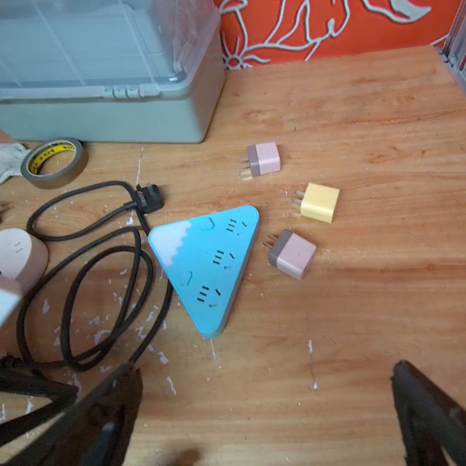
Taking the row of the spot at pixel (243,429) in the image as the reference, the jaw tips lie above it.
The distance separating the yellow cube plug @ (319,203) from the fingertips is 26.1 cm.
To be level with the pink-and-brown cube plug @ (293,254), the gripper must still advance 19.6 cm.
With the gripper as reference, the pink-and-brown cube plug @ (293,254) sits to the right.
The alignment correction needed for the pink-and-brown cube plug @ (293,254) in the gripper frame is 3.2 cm to the right and 7.4 cm down.
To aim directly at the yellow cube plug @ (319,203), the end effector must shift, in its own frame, down.
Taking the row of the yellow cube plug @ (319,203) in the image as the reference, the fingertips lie below it.
